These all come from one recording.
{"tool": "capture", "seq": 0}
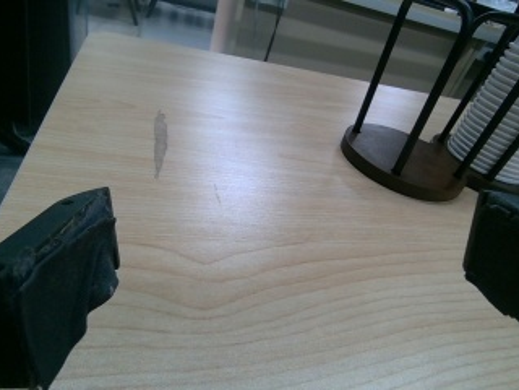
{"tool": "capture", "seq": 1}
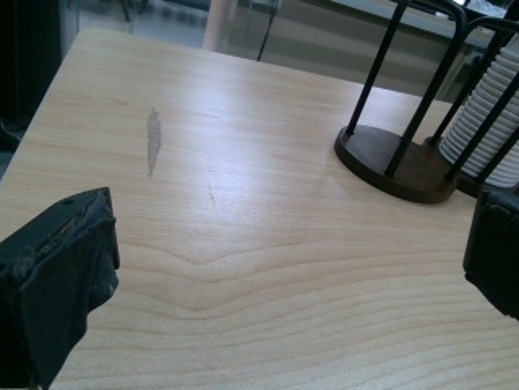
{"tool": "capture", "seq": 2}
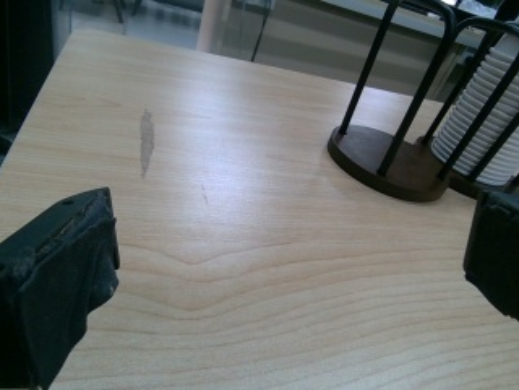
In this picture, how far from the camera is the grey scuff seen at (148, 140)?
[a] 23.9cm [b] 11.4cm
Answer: a
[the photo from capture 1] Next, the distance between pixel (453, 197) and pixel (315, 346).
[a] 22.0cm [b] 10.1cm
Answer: a
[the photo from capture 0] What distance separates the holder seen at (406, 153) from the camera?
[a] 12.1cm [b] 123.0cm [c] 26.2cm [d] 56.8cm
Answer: c
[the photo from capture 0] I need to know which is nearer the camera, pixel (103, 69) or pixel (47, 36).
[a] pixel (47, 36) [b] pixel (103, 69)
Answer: b
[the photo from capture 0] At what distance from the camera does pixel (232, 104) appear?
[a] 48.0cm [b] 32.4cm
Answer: b
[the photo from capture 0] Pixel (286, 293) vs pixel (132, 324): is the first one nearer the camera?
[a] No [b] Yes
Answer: a
